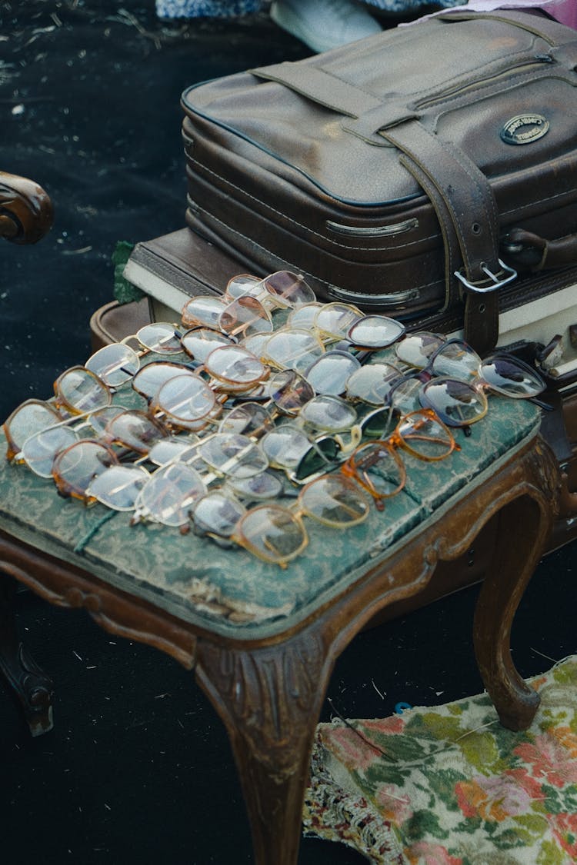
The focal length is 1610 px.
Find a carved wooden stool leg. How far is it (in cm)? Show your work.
Pixel: (505, 607)
Opposite edges: (501, 721), (516, 500)
Apparent size = √((516 − 501)² + (721 − 500)²) = 222 px
Physical size ≈ 24.3 cm
Depth = focal length × physical size ÷ apparent size = 1610 × 24.3 ÷ 222 = 176.2 cm
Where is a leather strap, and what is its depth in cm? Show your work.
Pixel: (321, 88)
Opposite edges: (250, 70), (381, 104)
Apparent size = √((381 − 250)² + (104 − 70)²) = 135 px
Physical size ≈ 16.7 cm
Depth = focal length × physical size ÷ apparent size = 1610 × 16.7 ÷ 135 = 199.2 cm
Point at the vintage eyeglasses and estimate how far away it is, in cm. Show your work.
Pixel: (288, 524)
Opposite edges: (208, 534), (364, 497)
Apparent size = √((364 − 208)² + (534 − 497)²) = 160 px
Physical size ≈ 14.1 cm
Depth = focal length × physical size ÷ apparent size = 1610 × 14.1 ÷ 160 = 141.9 cm
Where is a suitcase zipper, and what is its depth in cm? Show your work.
Pixel: (486, 81)
Opposite edges: (417, 106), (551, 58)
Apparent size = √((551 − 417)² + (106 − 58)²) = 142 px
Physical size ≈ 17.5 cm
Depth = focal length × physical size ÷ apparent size = 1610 × 17.5 ÷ 142 = 198.4 cm
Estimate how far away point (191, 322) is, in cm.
165.5
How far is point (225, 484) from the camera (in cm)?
145.6
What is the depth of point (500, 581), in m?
1.74
